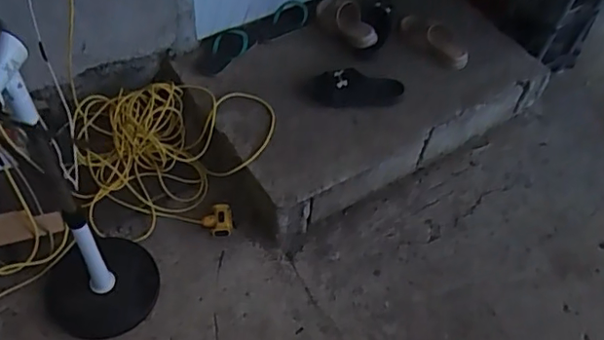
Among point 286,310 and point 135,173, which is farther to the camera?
point 135,173

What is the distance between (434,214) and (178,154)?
0.777 metres

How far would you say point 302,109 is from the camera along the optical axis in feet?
5.510

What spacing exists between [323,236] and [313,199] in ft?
0.502

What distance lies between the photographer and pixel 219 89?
1.759 meters

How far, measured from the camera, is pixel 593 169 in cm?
180.6

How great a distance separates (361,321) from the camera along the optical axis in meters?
1.462

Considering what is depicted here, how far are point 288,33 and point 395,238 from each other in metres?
0.709

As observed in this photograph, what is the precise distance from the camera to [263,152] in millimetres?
1506

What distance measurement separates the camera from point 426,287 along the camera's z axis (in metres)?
1.526

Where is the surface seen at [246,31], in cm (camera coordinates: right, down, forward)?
(-17.5, -43.9, 182.5)

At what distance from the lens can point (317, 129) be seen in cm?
160.6

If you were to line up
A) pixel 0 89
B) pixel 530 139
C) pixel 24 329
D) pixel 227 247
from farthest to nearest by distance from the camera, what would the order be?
pixel 530 139 > pixel 227 247 > pixel 24 329 > pixel 0 89

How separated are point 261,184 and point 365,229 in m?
0.349

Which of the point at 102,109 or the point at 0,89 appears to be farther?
the point at 102,109

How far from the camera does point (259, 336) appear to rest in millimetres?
1415

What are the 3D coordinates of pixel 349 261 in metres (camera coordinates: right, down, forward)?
(0.131, 0.254, 1.569)

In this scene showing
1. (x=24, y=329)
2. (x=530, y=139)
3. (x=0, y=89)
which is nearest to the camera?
(x=0, y=89)

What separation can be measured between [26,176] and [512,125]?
1.425 meters

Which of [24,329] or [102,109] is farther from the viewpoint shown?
[102,109]

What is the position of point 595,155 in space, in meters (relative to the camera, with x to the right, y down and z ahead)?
(0.942, -0.046, 1.838)

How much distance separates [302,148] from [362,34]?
44.7 cm

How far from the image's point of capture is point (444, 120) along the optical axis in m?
1.640
